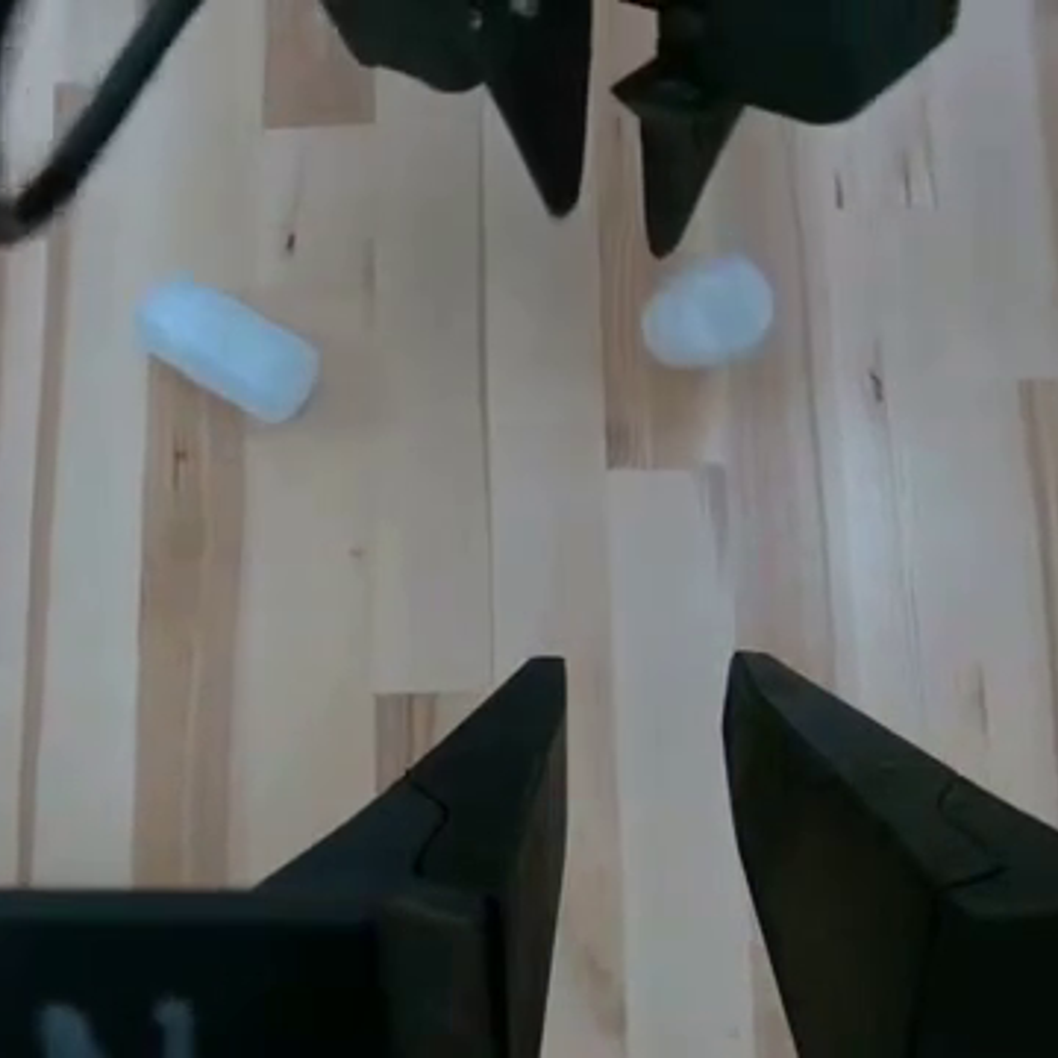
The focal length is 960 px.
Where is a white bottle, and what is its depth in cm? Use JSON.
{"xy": [242, 357], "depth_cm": 34.2}
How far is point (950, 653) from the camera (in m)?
0.341
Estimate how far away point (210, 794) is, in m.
0.348
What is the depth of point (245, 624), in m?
0.357
